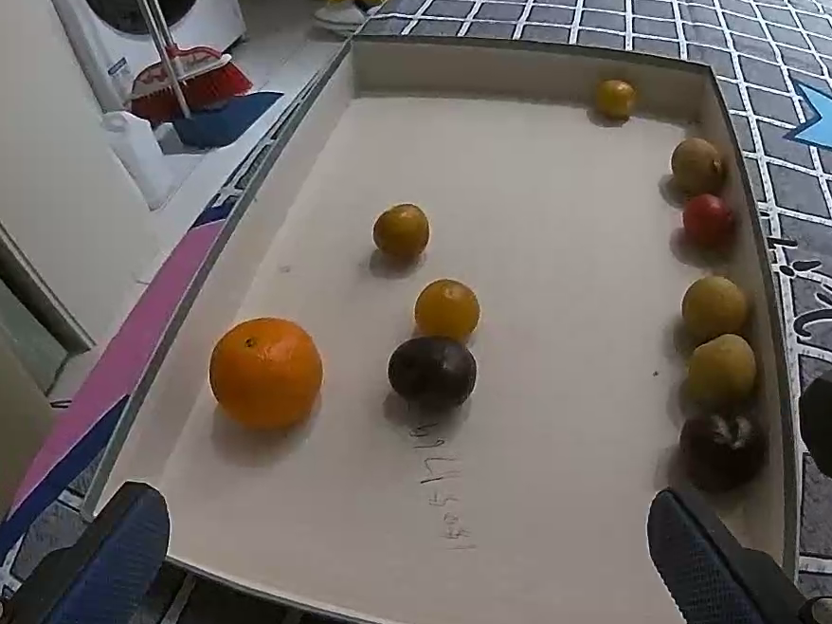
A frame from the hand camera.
Which side border of the image, right or left, has less space between it and the red fruit at pixel (x=704, y=216)? Right.
Suppose the large orange at pixel (x=267, y=366) and the red fruit at pixel (x=704, y=216) trade spots. Would the large orange at pixel (x=267, y=366) then be the one farther right in the image? Yes.
With y measured downward from the top of the image, whose center has the lower y number, the large orange at pixel (x=267, y=366) or the red fruit at pixel (x=704, y=216)? The red fruit.
